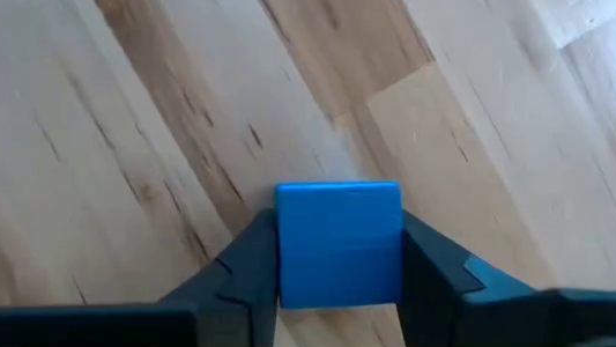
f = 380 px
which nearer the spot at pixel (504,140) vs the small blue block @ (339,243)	small blue block @ (339,243)
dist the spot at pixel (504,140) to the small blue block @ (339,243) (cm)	8
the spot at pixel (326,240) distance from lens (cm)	9
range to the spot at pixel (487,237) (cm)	13
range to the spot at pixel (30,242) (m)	0.11
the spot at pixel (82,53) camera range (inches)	4
